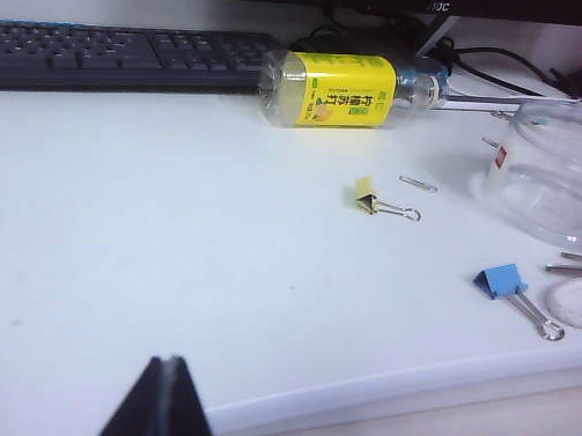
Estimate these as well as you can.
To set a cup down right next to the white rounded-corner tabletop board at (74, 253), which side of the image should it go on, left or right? left
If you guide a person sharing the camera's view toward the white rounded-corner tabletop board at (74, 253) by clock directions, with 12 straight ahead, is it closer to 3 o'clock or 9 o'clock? 9 o'clock
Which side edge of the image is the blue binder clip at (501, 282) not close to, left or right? left
